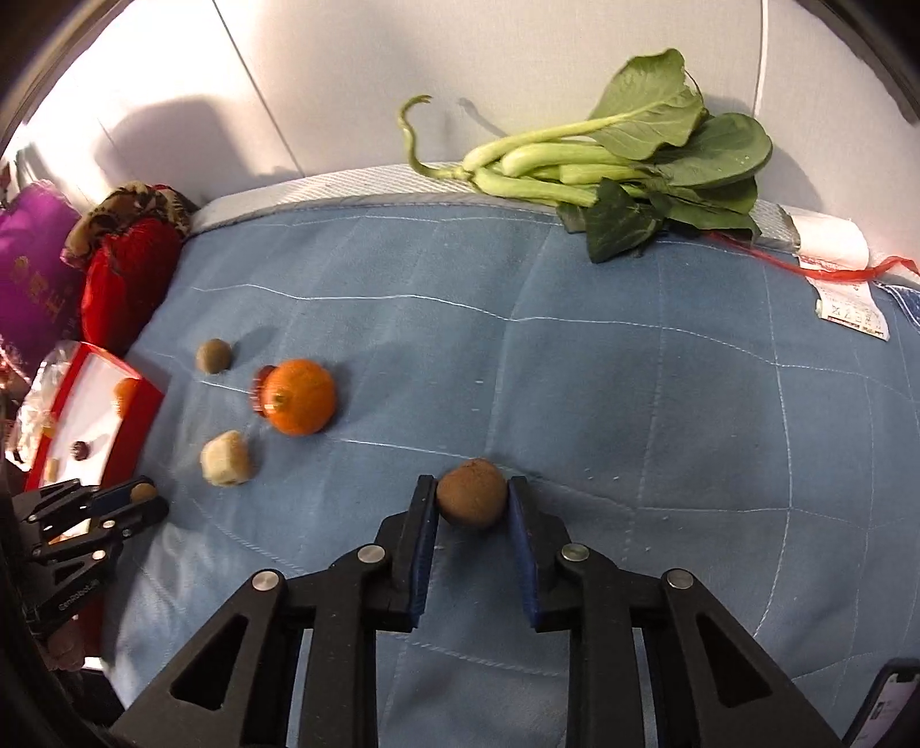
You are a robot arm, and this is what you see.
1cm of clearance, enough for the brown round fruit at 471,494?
no

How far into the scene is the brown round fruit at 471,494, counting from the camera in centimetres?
about 10.8cm

